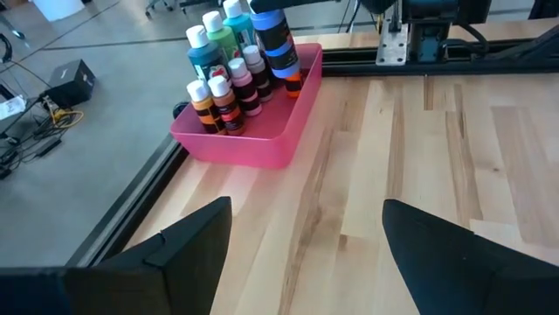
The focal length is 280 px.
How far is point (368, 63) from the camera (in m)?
0.519
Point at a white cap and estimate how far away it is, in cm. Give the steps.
Position in the image: (196, 35)
Endpoints: (193, 26), (200, 47)
Span in the image = sqrt((200 - 193)^2 + (47 - 26)^2) = 22 px
Physical span ≈ 3.1 cm
Depth = focal length * physical span / span in the image = 280 * 3.1 / 22 = 39.5 cm
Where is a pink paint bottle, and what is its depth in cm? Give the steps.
Position in the image: (241, 77)
Endpoints: (233, 58), (254, 114)
Span in the image = sqrt((254 - 233)^2 + (114 - 58)^2) = 60 px
Physical span ≈ 9.9 cm
Depth = focal length * physical span / span in the image = 280 * 9.9 / 60 = 46.2 cm
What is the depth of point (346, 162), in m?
0.392
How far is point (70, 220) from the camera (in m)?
1.643
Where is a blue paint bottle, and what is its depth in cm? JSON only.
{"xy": [238, 21], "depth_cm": 46.8}
